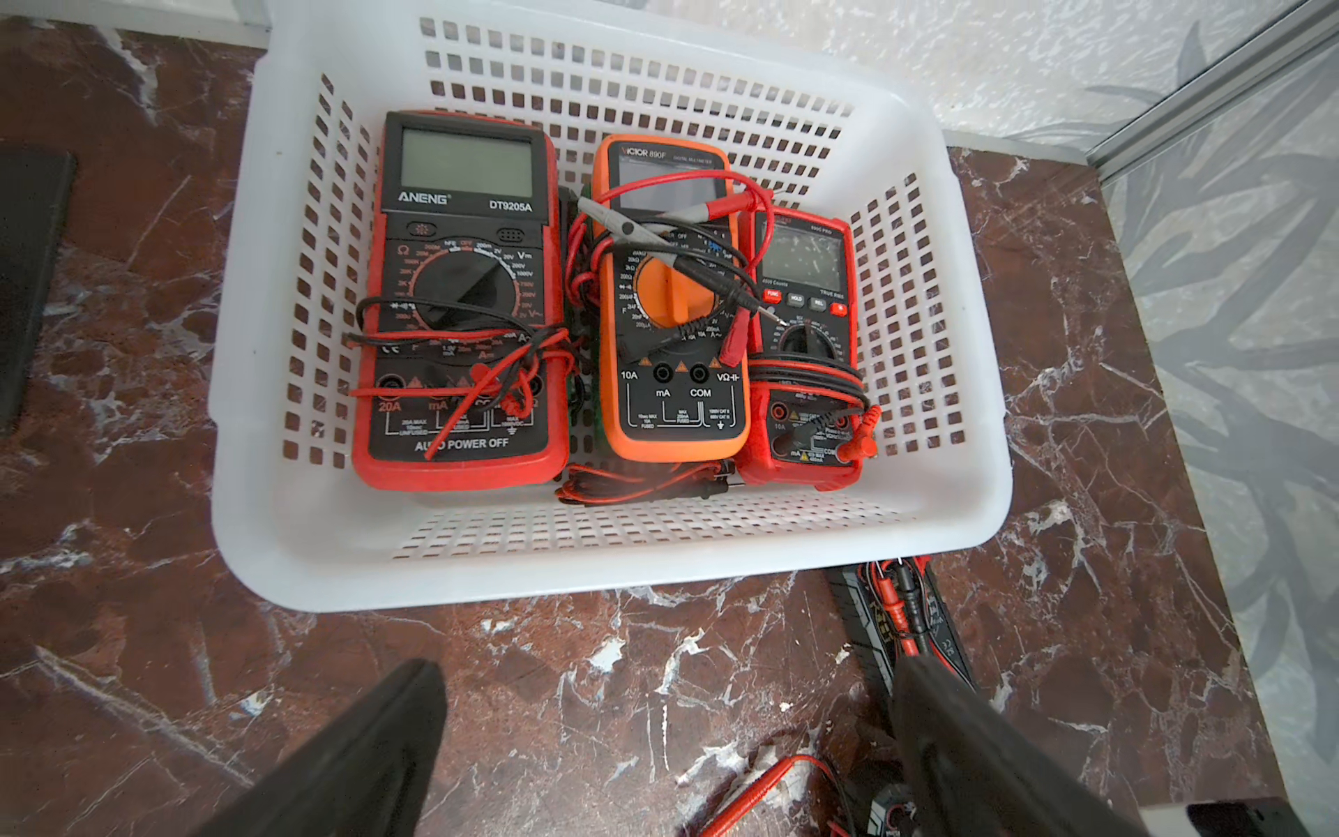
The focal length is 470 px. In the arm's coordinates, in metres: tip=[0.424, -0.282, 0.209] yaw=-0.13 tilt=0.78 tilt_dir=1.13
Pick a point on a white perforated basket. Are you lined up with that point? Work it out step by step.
White perforated basket: at (581, 571)
Spot straight below the gripper: (572, 597)
Error right in the picture ~ -0.008 m
Error up in the picture ~ 0.017 m
Picture right, in the arm's axes = (cos(yaw), sin(yaw)) = (cos(-0.13), sin(-0.13)) = (0.992, -0.130)
Picture up, in the arm's axes = (-sin(yaw), cos(yaw)) = (0.130, 0.992)
Move = error right * picture right + error up * picture up = -0.008 * (0.992, -0.130) + 0.017 * (0.130, 0.992) = (-0.006, 0.018) m
New position = tip + move = (0.424, -0.282) + (-0.006, 0.018) = (0.418, -0.264) m
Length of the move = sqrt((-0.006)**2 + 0.018**2) = 0.019 m
Lined up (within 0.02 m)? 0.019 < 0.02, so yes
